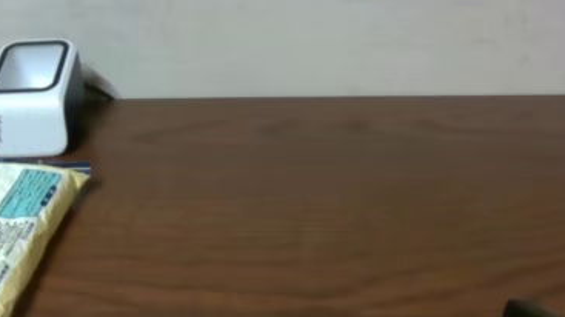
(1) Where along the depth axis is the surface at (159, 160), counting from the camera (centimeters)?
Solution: Around 48.0 cm.
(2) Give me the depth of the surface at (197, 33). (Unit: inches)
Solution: Around 22.4 in.
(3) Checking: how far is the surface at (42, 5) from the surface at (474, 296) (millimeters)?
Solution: Around 522 mm.
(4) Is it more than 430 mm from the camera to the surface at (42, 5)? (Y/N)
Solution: Y.
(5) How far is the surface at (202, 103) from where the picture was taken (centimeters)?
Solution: Around 59.5 cm.
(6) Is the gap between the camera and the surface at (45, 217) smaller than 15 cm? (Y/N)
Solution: N.
